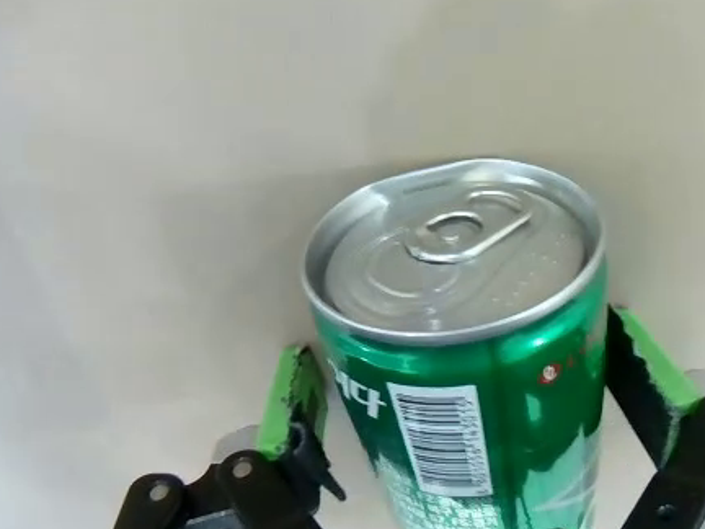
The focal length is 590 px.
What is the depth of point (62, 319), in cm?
14.5
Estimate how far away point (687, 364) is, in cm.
14.5
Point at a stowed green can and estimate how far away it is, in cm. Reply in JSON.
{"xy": [457, 275], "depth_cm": 10.3}
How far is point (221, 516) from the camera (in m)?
0.09
